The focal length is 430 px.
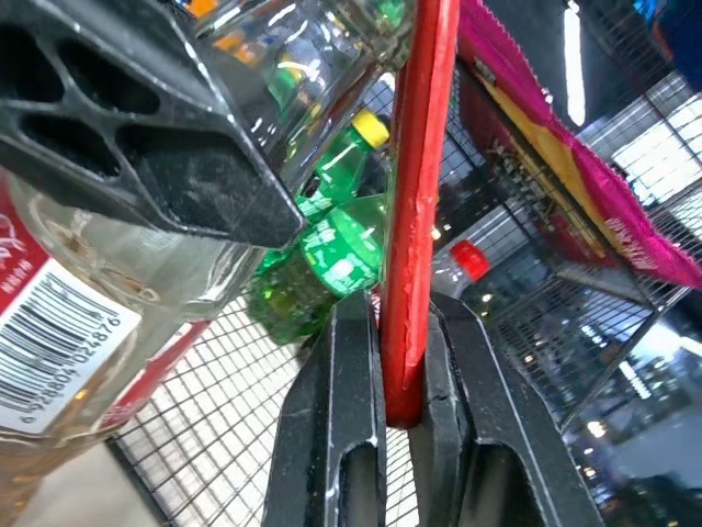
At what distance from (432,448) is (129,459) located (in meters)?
0.156

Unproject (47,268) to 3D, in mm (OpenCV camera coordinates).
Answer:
(-57, 1, 82)

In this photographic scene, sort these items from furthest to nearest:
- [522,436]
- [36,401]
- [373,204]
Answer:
[373,204], [36,401], [522,436]

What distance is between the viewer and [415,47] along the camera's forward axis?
0.222ft

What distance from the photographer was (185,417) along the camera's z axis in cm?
20.8

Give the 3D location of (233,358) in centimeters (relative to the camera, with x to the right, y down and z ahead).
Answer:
(-6.9, 5.8, 26.6)

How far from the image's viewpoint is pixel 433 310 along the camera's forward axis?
0.268 feet

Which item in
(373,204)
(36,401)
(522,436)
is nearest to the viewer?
(522,436)

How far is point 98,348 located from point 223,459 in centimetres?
14.4

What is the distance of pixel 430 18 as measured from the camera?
0.230 ft

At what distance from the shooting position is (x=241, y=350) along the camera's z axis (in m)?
0.278

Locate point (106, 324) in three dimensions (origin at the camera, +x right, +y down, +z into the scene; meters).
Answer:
(-0.049, 0.013, 0.089)

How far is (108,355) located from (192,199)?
0.051 metres

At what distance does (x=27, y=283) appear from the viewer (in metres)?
0.083

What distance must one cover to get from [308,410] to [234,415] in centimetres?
19.0

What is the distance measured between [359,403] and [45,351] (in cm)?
6.9

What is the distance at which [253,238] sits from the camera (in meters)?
0.067

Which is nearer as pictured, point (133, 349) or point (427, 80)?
point (427, 80)

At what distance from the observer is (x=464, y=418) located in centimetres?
6.2

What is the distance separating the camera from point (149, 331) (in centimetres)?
9.5

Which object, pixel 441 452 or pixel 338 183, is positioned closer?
pixel 441 452

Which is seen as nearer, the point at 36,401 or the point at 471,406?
the point at 471,406
